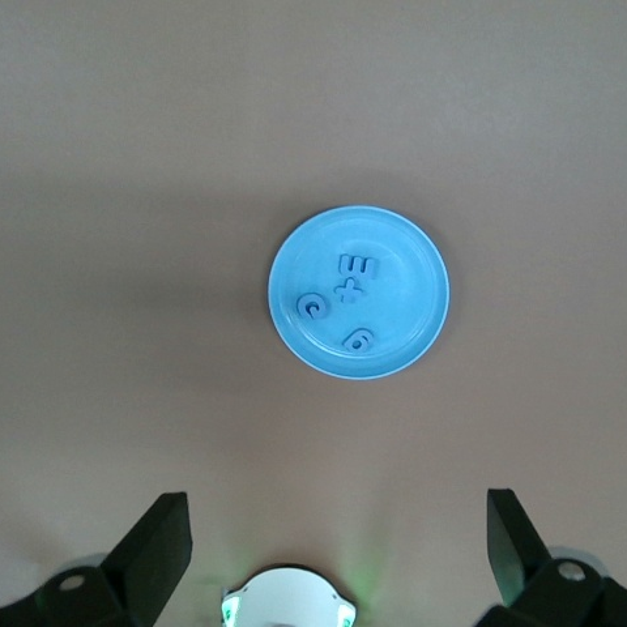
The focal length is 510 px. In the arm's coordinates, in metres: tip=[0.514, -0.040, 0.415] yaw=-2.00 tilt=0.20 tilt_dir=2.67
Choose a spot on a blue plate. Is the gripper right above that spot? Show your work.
Blue plate: pixel (358, 274)
Where the gripper would land: (360, 255)
Error right in the image ≈ -0.003 m
Error up in the image ≈ -0.021 m
Image right, in the arm's axes = (cos(yaw), sin(yaw)) = (cos(-2.00), sin(-2.00)) = (-0.416, -0.909)
Image up, in the arm's axes = (-sin(yaw), cos(yaw)) = (0.909, -0.416)
Move = error right × image right + error up × image up = -0.003 × (-0.416, -0.909) + (-0.021) × (0.909, -0.416) = (-0.018, 0.011) m
Goal = tip + move = (0.514, -0.040) + (-0.018, 0.011) = (0.496, -0.029) m
Length of the move = √((-0.018)² + 0.011²) = 0.021 m
Lined up (within 0.02 m)? 0.021 ≥ 0.02, so no
